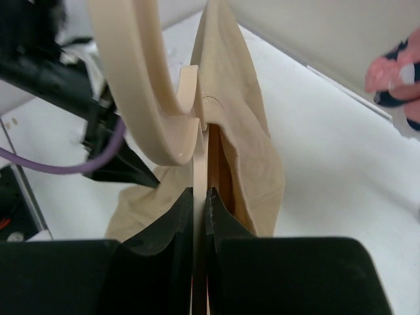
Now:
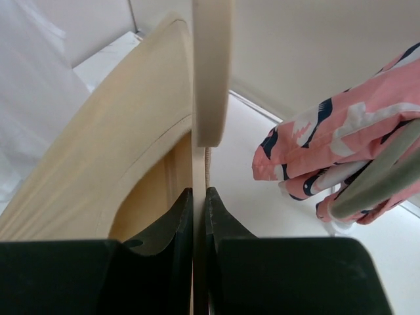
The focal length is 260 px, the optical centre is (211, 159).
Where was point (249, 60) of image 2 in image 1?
[341, 27]
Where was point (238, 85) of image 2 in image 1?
[319, 63]
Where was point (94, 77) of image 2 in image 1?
[172, 44]
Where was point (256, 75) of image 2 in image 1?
[345, 47]
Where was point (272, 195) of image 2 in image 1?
[352, 176]
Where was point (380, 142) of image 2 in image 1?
out of view
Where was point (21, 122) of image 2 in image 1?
hidden
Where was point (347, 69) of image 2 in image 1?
out of view
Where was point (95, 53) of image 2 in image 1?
[175, 25]
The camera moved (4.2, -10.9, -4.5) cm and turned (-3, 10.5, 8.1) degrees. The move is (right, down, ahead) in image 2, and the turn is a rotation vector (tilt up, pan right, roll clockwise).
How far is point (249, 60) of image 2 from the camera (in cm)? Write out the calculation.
Same point in image 1: (341, 27)
Lens distortion: small
Corrected for the turn = (341, 27) rotated by (3, -10.5, -8.1) degrees = (269, 5)
Disparity in y = 5 − 60 = -55 px
Pixels from centre = 5 − 159 = -154 px
Depth = (focal length × move down − pixels from centre × move ahead) / disparity = (260 × (-10.9) − (-154) × (-4.5)) / (-55) = (-2834 − 693) / (-55) = -3527 / (-55) = 64.1 cm
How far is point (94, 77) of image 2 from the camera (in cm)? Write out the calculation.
Same point in image 1: (172, 44)
Lens distortion: small
Corrected for the turn = (172, 44) rotated by (3, -10.5, -8.1) degrees = (101, 31)
Disparity in y = 31 − 77 = -46 px
Pixels from centre = 31 − 159 = -128 px
Depth = (focal length × move down − pixels from centre × move ahead) / disparity = (260 × (-10.9) − (-128) × (-4.5)) / (-46) = (-2834 − 576) / (-46) = -3410 / (-46) = 74.1 cm
